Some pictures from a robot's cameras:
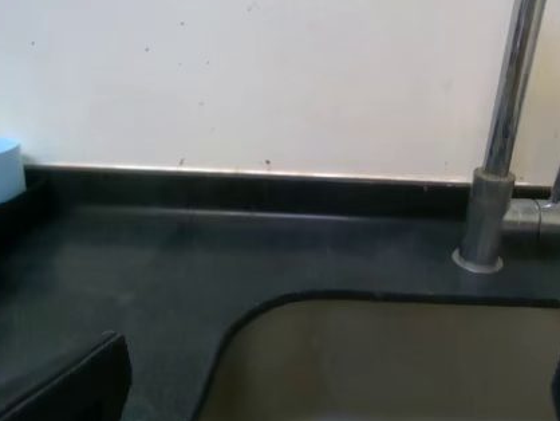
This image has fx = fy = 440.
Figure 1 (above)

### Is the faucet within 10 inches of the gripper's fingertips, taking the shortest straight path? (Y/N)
N

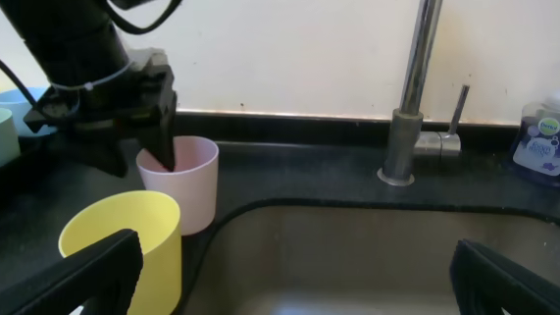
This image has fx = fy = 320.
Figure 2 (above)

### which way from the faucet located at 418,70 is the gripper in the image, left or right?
left

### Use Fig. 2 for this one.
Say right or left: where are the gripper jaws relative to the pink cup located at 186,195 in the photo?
right

